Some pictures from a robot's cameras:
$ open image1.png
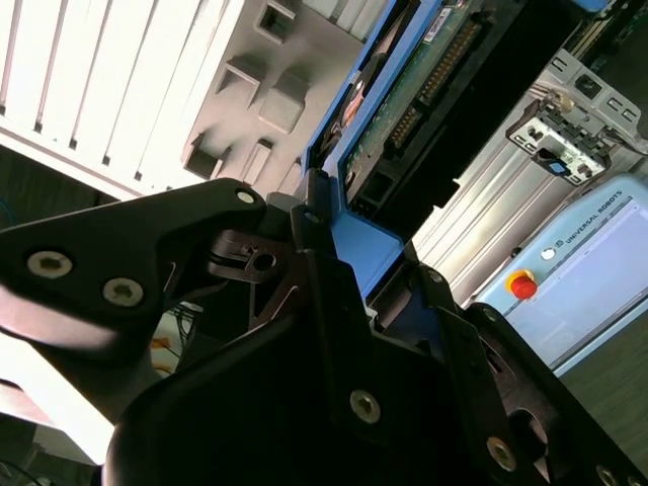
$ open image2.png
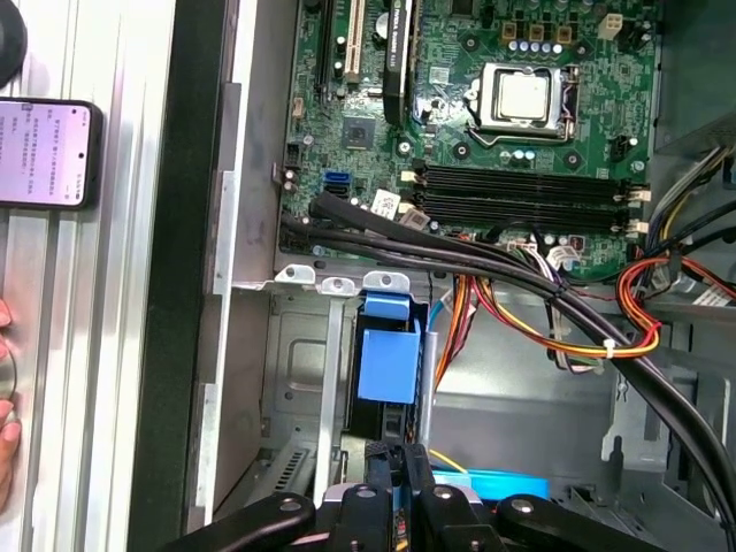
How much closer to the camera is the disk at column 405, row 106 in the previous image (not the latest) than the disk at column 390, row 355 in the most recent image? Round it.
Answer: 0.04 m.
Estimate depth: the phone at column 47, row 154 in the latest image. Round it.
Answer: 0.33 m.
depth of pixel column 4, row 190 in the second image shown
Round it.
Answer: 0.33 m.
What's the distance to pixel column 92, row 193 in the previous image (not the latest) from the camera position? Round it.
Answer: 1.36 m.
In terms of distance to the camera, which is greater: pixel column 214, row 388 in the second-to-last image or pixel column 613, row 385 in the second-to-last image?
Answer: Pixel column 613, row 385 in the second-to-last image.
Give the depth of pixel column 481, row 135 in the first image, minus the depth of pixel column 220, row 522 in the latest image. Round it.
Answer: 0.02 m.
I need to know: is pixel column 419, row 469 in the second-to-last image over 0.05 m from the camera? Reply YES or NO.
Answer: YES.
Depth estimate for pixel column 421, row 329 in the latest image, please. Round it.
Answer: 0.18 m.
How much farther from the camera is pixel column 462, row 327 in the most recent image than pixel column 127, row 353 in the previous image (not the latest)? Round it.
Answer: 0.19 m.
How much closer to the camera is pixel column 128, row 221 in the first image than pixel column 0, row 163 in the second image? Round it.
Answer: 0.25 m.
